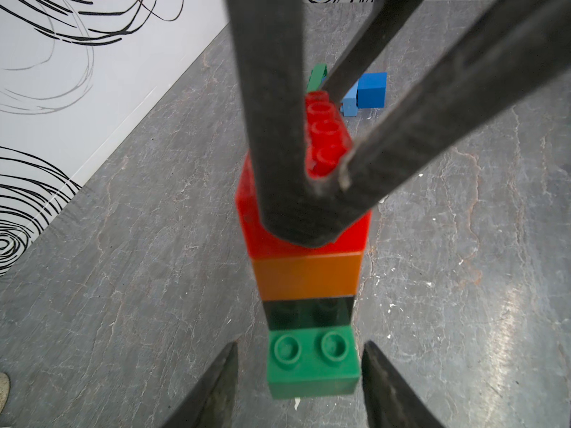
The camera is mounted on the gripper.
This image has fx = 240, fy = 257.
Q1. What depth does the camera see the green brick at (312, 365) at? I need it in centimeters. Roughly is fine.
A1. 8

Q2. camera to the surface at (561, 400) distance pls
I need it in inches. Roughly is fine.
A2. 7

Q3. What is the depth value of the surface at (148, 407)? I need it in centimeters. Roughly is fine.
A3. 26

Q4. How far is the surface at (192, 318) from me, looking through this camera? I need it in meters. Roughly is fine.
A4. 0.29

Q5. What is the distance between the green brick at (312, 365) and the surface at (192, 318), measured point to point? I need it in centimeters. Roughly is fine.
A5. 25

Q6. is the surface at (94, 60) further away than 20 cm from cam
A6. Yes.

